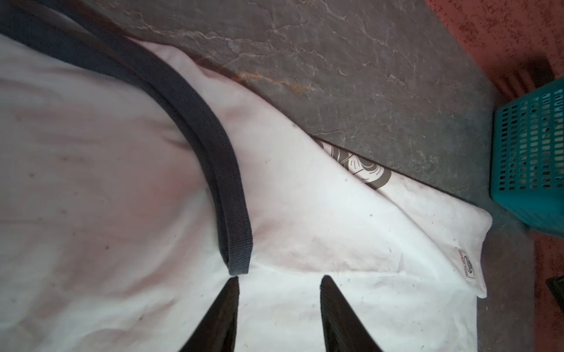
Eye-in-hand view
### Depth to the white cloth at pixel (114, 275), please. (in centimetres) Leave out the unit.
12.1

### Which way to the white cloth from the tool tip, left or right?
left

